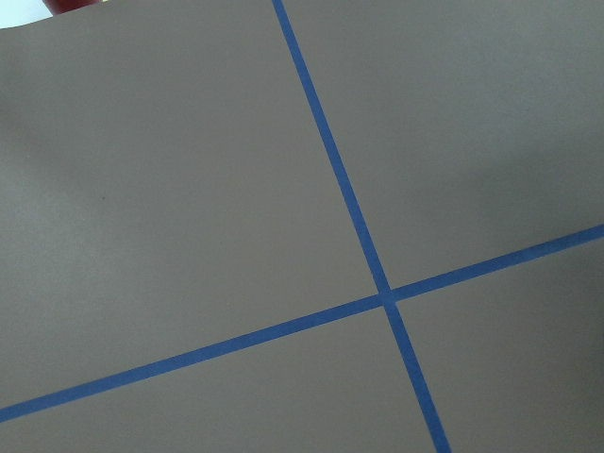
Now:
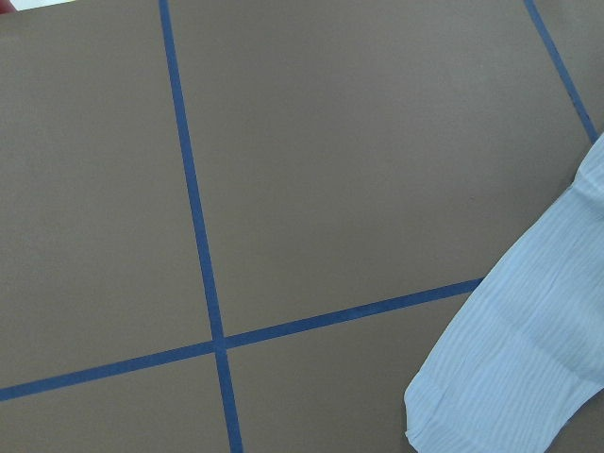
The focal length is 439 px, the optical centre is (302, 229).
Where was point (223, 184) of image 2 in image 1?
[361, 137]
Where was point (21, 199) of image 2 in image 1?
[158, 172]
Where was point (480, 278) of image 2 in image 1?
out of view
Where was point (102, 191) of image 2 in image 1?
[238, 156]
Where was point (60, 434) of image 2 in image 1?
[231, 403]
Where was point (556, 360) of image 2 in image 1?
out of view
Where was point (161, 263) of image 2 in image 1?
[311, 220]
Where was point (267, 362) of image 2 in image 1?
[443, 312]
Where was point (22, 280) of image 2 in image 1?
[170, 249]
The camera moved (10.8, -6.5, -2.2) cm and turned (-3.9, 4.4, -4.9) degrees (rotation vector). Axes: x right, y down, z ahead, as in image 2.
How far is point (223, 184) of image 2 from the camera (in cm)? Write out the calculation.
Match in image 1: (361, 137)
Lens distortion: small
Without the rotation = (361, 137) rotated by (3.9, -4.4, 4.9) degrees = (337, 110)
Shift in x = 337 - 223 = 114 px
Pixels from centre = 337 - 302 = 35 px
Depth = (focal length * move right - pixels from centre * move ahead) / shift = (439 * 10.8 - 35 * (-2.2)) / 114 = (4741.2 - (-77)) / 114 = 4818.2 / 114 = 42.3 cm
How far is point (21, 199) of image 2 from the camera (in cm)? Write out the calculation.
Match in image 1: (158, 172)
Lens distortion: small
Without the rotation = (158, 172) rotated by (3.9, -4.4, 4.9) degrees = (125, 125)
Shift in x = 125 - 21 = 104 px
Pixels from centre = 125 - 302 = -177 px
Depth = (focal length * move right - pixels from centre * move ahead) / shift = (439 * 10.8 - (-177) * (-2.2)) / 104 = (4741.2 - 389.4) / 104 = 4351.8 / 104 = 41.8 cm
